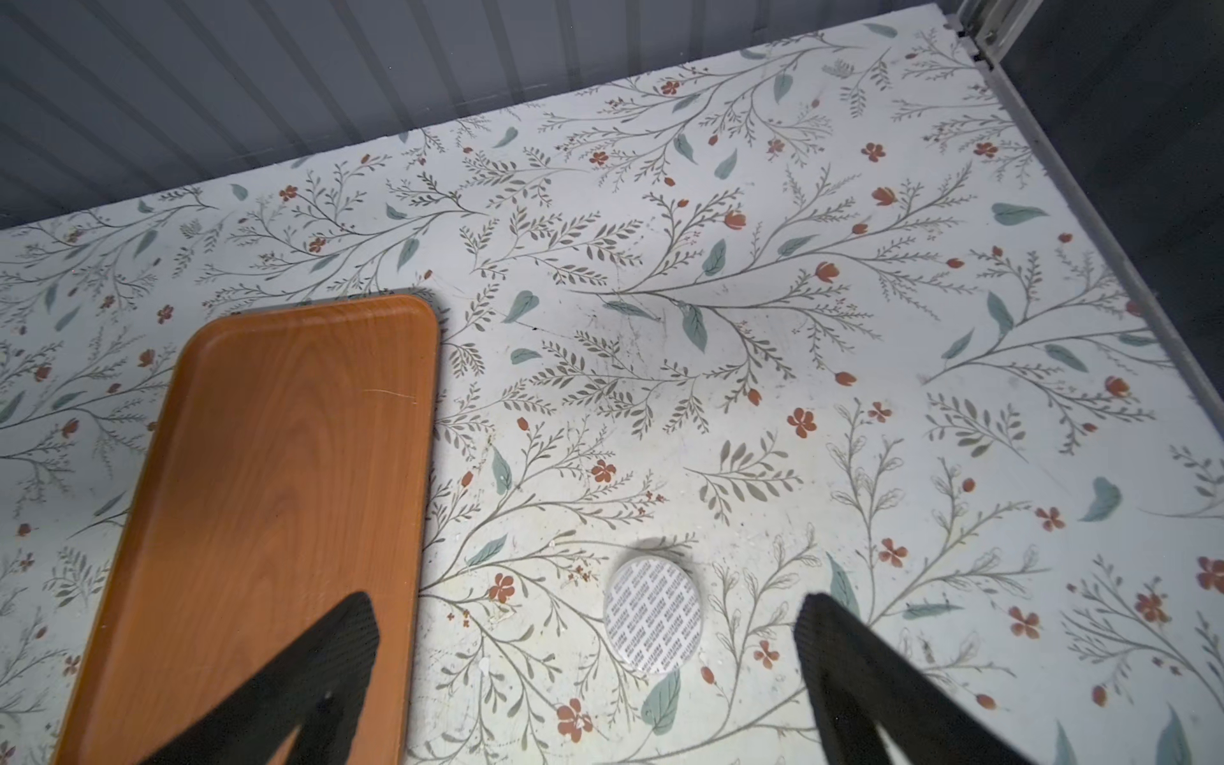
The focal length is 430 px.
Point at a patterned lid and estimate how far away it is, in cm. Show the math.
Pixel: (652, 607)
Endpoints: (605, 614), (700, 614)
Span in the image = 700 − 605 = 95 px
Real span ≈ 5.2 cm
Distance = focal length × real span / span in the image = 430 × 5.2 / 95 = 23.5 cm
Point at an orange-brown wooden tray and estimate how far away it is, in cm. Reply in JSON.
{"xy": [278, 516], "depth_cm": 29.2}
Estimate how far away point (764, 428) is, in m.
0.266
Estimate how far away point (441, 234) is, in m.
0.358
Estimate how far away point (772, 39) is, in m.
0.380
